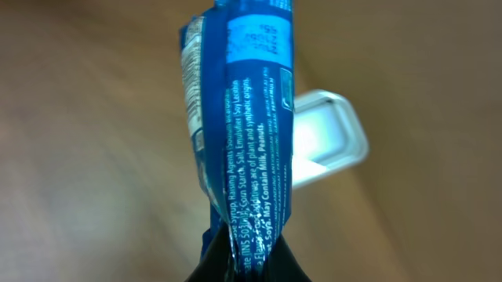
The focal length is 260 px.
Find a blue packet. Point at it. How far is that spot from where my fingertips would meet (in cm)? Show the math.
Where the fingertips would meet: at (248, 233), depth ≈ 9.5 cm
Blue packet: at (236, 40), depth ≈ 8.1 cm
Forward = object depth - fingertip depth = 8.1 - 9.5 = -1.4 cm
Right of the fingertips ≈ -0.4 cm
Down from the fingertips ≈ -6.7 cm
Total distance = √(forward² + right² + down²) = √((-1.4)² + (-0.4)² + (-6.7)²) = 6.9 cm
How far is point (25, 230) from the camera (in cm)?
24.1
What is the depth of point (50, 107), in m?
0.28
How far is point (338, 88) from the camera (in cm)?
37.9
